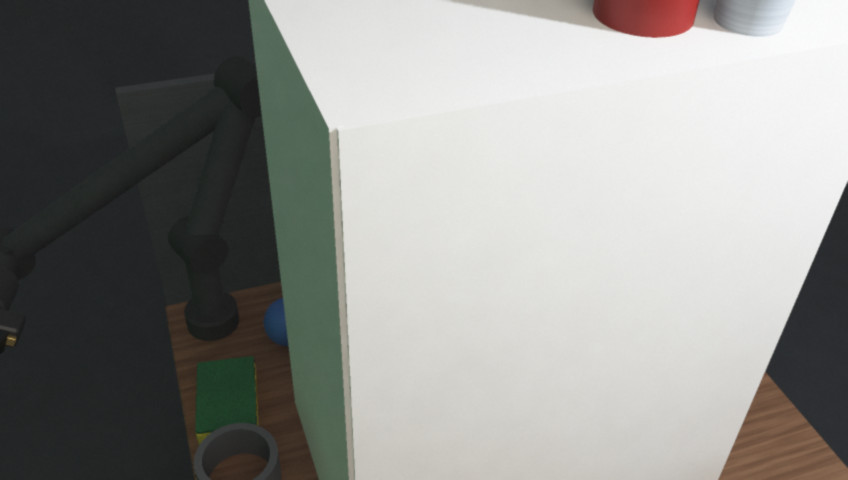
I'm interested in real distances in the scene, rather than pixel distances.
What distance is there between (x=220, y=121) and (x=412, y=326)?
481mm

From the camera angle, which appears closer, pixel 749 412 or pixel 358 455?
pixel 358 455

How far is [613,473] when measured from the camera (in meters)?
0.90

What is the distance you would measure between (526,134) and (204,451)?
59.8cm

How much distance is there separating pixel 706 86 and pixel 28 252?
0.94 metres

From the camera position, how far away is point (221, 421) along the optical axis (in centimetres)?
101.0

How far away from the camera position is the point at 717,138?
0.63 meters

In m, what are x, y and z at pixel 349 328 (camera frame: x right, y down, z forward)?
(-0.055, 0.065, 0.616)

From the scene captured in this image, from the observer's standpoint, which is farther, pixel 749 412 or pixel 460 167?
pixel 749 412

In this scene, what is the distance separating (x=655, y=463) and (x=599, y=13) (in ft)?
1.71

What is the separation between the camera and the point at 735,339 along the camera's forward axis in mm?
814

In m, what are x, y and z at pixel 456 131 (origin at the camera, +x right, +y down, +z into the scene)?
(0.021, -0.069, 0.537)

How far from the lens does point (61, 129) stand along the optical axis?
2.66 meters

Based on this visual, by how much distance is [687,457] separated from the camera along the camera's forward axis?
36.84 inches

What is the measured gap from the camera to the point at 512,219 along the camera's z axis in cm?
60.5

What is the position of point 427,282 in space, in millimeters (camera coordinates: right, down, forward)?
(3, 31, 615)

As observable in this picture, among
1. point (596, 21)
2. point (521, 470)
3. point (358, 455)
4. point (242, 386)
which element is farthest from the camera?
point (242, 386)

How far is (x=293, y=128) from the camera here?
0.63 meters

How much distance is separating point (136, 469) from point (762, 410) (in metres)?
1.23

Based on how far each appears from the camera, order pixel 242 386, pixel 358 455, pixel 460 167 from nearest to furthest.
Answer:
1. pixel 460 167
2. pixel 358 455
3. pixel 242 386

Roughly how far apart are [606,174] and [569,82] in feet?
0.28

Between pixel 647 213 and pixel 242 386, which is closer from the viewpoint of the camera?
pixel 647 213

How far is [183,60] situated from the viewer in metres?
3.02
